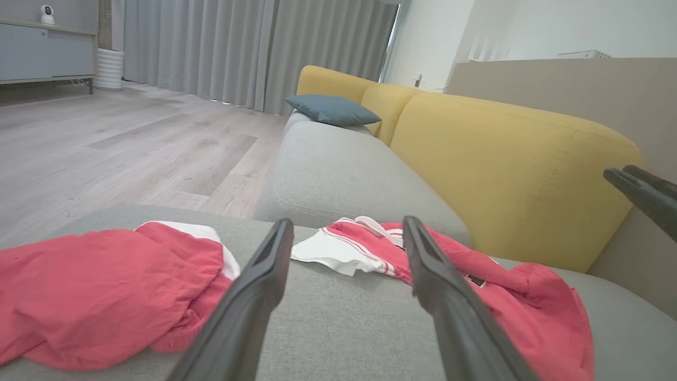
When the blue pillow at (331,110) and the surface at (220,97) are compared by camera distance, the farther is the surface at (220,97).
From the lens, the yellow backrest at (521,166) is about 2.2 feet away.
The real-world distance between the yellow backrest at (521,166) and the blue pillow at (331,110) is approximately 4.0 feet.
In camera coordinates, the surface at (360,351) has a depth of 0.8 feet.
